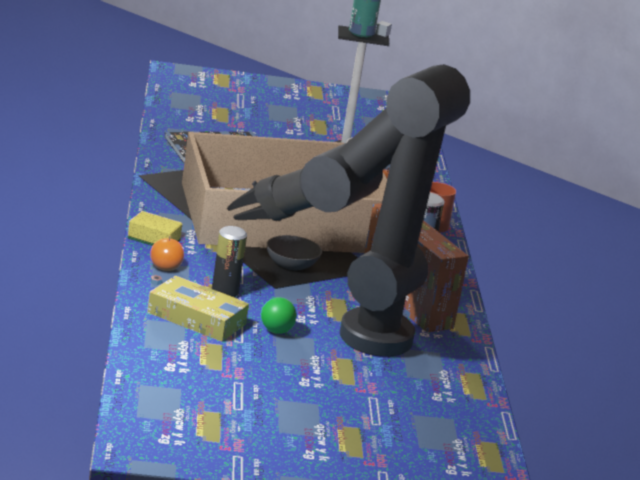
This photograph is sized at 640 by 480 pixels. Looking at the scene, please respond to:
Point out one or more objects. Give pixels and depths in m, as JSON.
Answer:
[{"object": "sponge", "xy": [153, 228], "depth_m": 3.480}, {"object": "ball", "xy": [278, 315], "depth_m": 3.202}]

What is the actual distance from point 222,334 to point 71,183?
2826 millimetres

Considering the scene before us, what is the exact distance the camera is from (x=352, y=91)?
4.063 m

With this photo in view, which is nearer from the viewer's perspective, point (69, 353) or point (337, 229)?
point (337, 229)

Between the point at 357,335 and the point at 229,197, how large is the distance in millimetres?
461

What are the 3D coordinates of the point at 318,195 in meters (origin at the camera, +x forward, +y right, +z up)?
(3.165, -0.003, 0.081)

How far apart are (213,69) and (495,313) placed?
145.9cm

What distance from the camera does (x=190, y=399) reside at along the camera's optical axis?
2.980m

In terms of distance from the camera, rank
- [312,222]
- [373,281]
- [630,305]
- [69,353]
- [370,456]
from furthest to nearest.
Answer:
[630,305]
[69,353]
[312,222]
[373,281]
[370,456]

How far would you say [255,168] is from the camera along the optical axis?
3803 millimetres

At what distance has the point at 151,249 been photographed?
3.395m

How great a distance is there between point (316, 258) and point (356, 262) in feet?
0.973

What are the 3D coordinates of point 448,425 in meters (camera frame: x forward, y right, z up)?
(3.031, 0.223, -0.322)

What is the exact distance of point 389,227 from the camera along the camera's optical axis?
3.141 meters

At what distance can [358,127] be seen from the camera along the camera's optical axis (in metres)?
4.265

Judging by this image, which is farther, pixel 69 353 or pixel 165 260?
pixel 69 353

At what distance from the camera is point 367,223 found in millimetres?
3584

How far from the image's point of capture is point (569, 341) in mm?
5388
